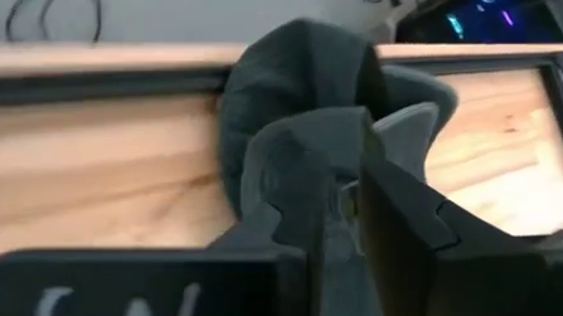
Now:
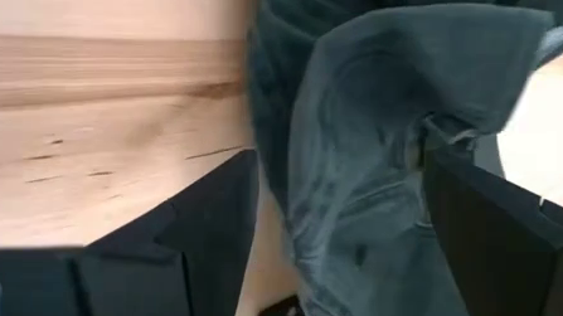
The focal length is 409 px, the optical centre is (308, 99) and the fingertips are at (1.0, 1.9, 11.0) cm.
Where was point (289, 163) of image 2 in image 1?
[243, 218]
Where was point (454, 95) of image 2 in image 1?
[330, 160]
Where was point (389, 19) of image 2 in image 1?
[284, 124]
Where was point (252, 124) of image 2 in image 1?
[227, 197]
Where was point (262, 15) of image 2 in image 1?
[223, 132]
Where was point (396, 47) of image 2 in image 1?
[290, 140]
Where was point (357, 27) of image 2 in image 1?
[267, 131]
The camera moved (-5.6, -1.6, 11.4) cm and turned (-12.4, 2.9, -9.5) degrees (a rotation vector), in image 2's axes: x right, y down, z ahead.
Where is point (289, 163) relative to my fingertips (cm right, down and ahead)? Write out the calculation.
Match in image 1: (243, 218)
Lens distortion: small
Without the rotation = (243, 218) rotated by (12.4, -2.9, 9.5) degrees = (213, 114)
Shift in x = 213 − 289 = -76 px
Pixels from centre = 213 − 308 = -95 px
Depth = (focal length × move right − pixels from centre × move ahead) ÷ shift = (409 × (-5.6) − (-95) × 11.4) ÷ (-76) = (-2290.4 − (-1083)) ÷ (-76) = -1207.4 ÷ (-76) = 15.9 cm
Right of the camera = (x − centre x) × depth ÷ focal length = (289 − 308) × 15.9 ÷ 409 = -0.7 cm
Down from the camera = (y − centre y) × depth ÷ focal length = (163 − 99) × 15.9 ÷ 409 = 2.5 cm
From the fingertips = (right, down, depth) − fingertips = (-0.7, 2.5, 15.9) − (1.0, 1.9, 11.0) = (-1.7, 0.6, 4.9) cm
Is that point where the fingertips would close? no
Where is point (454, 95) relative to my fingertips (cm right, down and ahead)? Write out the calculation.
Match in image 1: (330, 160)
Lens distortion: small
Without the rotation = (330, 160) rotated by (12.4, -2.9, 9.5) degrees = (306, 72)
Shift in x = 306 − 454 = -148 px
Pixels from centre = 306 − 308 = -2 px
Depth = (focal length × move right − pixels from centre × move ahead) ÷ shift = (409 × (-5.6) − (-2) × 11.4) ÷ (-148) = (-2290.4 − (-22.8)) ÷ (-148) = -2267.6 ÷ (-148) = 15.3 cm
Right of the camera = (x − centre x) × depth ÷ focal length = (454 − 308) × 15.3 ÷ 409 = 5.5 cm
Down from the camera = (y − centre y) × depth ÷ focal length = (95 − 99) × 15.3 ÷ 409 = -0.1 cm
From the fingertips = (right, down, depth) − fingertips = (5.5, -0.1, 15.3) − (1.0, 1.9, 11.0) = (4.5, -2.0, 4.3) cm
Is that point where the fingertips would close? no
